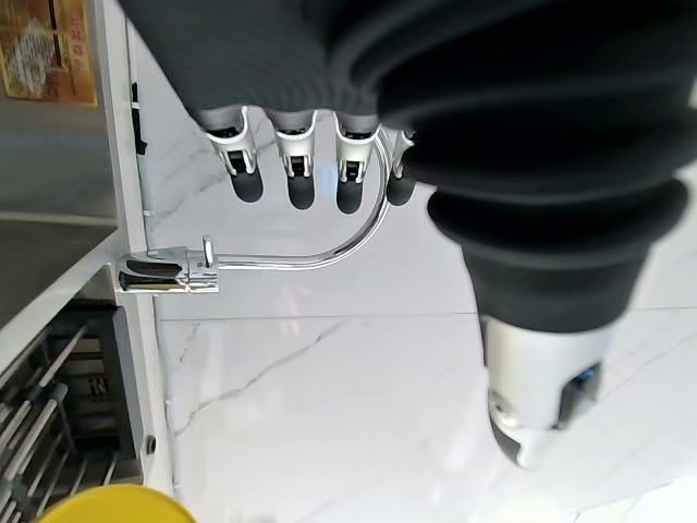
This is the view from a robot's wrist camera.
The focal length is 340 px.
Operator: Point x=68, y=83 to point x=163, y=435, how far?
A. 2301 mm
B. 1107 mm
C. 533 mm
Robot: C.
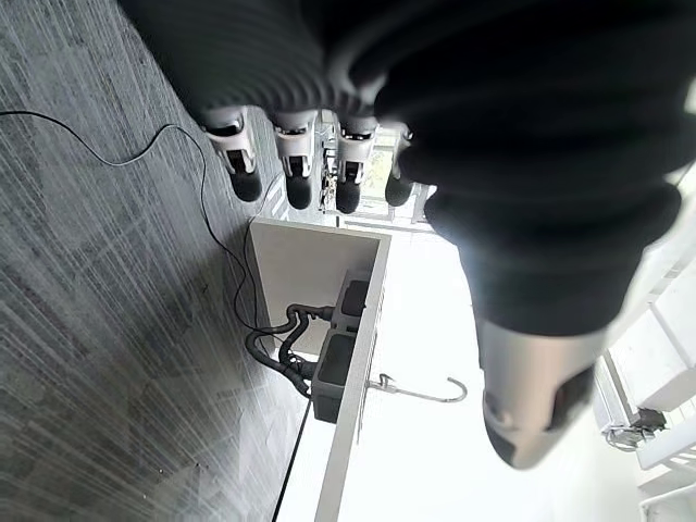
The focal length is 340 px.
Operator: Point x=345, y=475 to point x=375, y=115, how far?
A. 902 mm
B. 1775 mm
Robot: A.
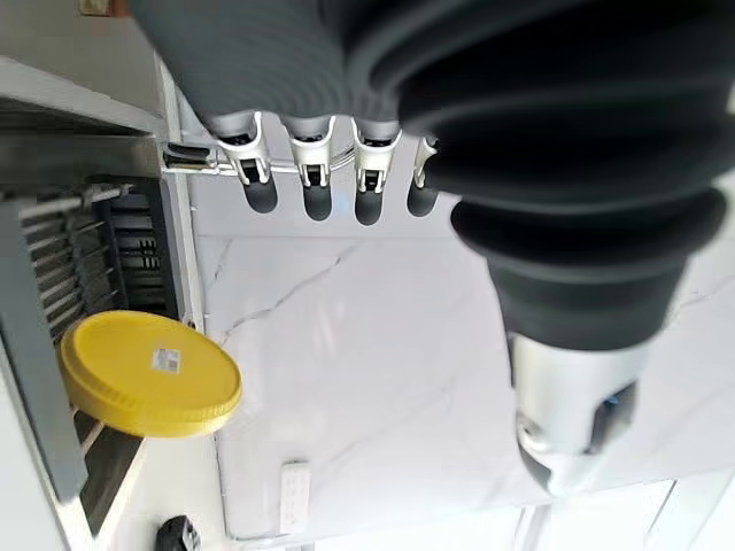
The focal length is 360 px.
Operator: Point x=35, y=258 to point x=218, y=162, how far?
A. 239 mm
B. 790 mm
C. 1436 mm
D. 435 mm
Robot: A.
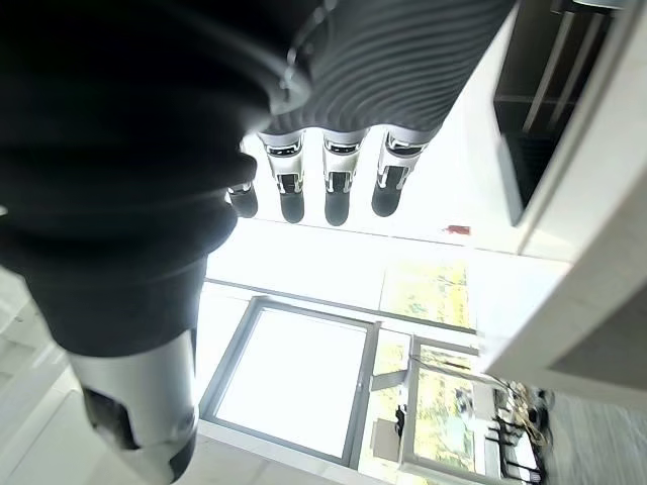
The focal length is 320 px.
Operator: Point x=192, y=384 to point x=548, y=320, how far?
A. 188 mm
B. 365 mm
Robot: B.
